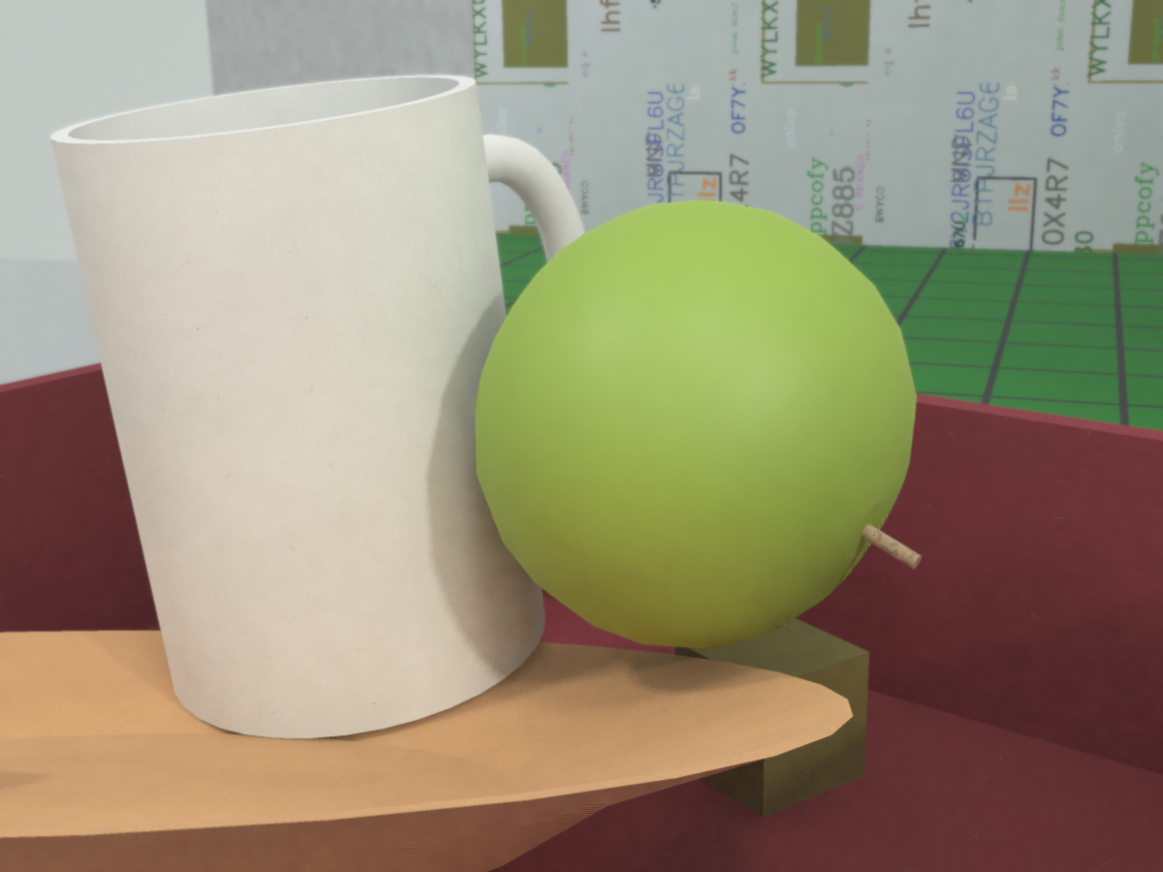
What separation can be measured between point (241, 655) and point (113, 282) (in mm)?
71

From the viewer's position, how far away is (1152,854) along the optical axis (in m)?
0.282

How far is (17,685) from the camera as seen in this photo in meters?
0.292

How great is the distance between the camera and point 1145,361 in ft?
2.233

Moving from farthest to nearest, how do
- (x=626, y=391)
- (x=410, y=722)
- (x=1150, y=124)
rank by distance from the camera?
1. (x=1150, y=124)
2. (x=410, y=722)
3. (x=626, y=391)

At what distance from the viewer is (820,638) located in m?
0.312

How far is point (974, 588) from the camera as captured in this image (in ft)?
1.078

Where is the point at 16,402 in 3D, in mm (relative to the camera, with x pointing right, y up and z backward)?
(-135, 8, -355)

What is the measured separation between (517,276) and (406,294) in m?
0.679

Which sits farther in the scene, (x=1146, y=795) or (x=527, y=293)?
(x=1146, y=795)

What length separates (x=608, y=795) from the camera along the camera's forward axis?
0.148m

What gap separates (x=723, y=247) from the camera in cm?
23.8

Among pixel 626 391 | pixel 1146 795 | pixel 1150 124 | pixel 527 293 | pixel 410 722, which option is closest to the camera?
pixel 626 391

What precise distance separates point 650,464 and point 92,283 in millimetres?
107

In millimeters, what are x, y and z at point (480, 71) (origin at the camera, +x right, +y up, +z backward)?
(-74, 267, -1085)

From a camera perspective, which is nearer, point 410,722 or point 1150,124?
point 410,722

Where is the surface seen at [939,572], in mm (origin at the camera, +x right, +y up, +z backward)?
(80, -31, -333)

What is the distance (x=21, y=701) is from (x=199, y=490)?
0.206 feet

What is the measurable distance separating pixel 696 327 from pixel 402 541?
2.81 inches

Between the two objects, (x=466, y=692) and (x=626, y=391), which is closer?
(x=626, y=391)

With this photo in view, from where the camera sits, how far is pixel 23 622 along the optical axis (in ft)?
1.199

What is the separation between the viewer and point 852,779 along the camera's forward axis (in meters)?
0.311
